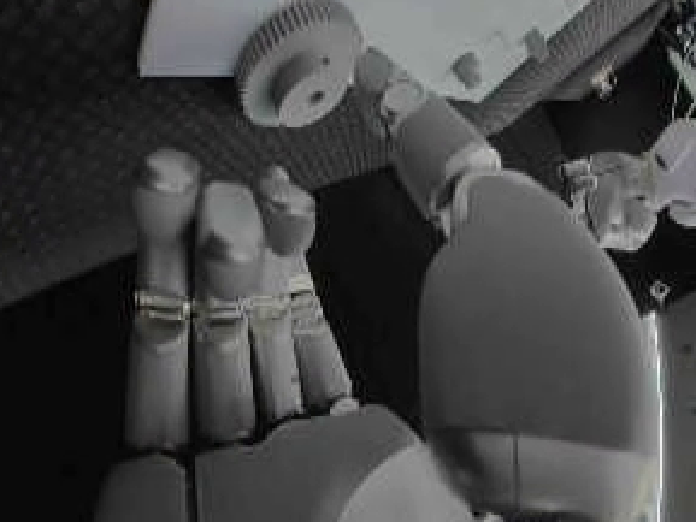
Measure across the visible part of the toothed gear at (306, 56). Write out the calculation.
Real span ≈ 5.6 cm
Opposite edges: (247, 116), (350, 14)
Span in the image = √((350 − 247)² + (116 − 14)²) = 145 px
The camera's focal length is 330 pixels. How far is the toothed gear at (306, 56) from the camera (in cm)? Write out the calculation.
Depth = focal length × real span ÷ span in the image = 330 × 5.6 ÷ 145 = 12.7 cm
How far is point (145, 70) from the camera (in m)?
0.097
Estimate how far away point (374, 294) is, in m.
0.747
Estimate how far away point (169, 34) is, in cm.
9.2
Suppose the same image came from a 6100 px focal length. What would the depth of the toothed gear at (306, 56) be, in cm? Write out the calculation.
Depth = focal length × real span ÷ span in the image = 6100 × 5.6 ÷ 145 = 235.6 cm
